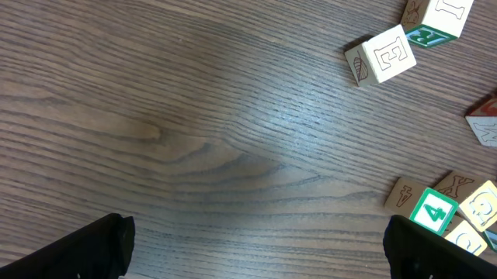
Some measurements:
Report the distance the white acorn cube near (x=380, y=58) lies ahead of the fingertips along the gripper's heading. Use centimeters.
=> About 10.9 cm, forward only.
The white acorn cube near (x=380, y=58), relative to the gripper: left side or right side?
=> I'm going with right.
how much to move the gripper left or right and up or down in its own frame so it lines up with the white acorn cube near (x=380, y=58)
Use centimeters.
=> Move 9.1 cm right and 4.7 cm up.
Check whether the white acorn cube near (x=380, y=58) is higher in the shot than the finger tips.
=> Yes.
